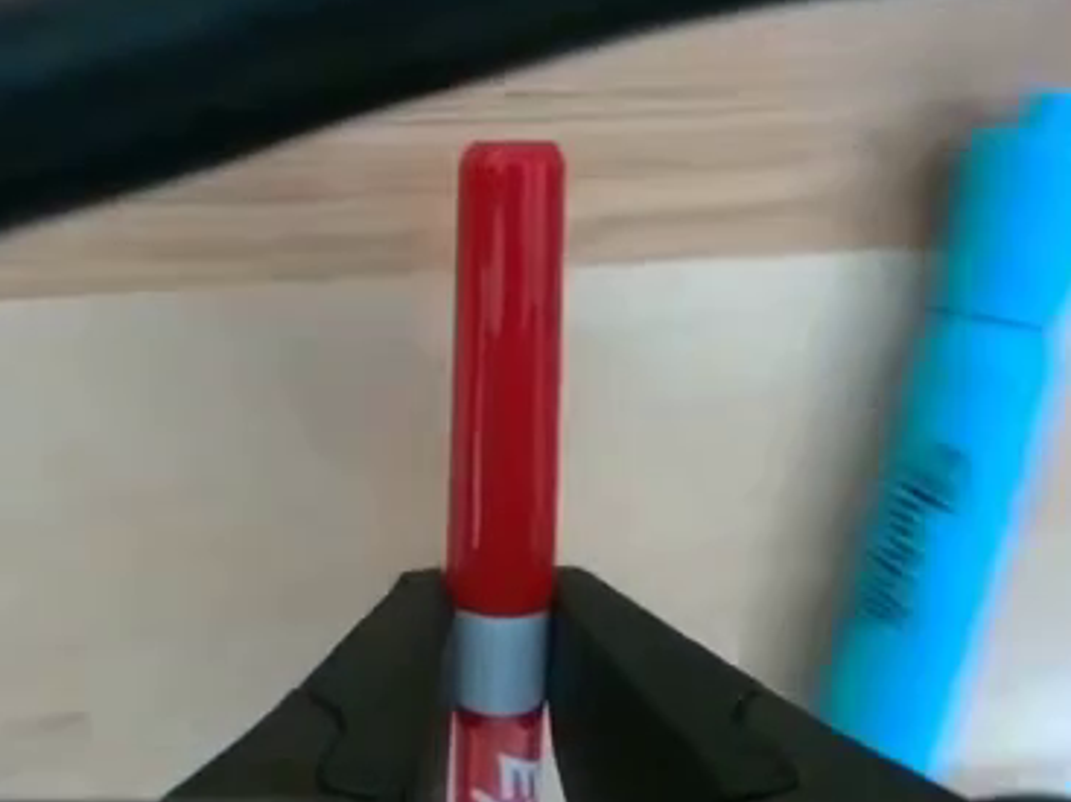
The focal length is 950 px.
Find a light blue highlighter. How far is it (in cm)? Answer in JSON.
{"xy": [952, 418], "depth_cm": 12.3}
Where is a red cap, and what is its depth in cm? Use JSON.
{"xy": [506, 383], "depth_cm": 9.1}
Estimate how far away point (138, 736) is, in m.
0.121
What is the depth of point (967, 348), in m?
0.121
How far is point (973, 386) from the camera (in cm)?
12.1
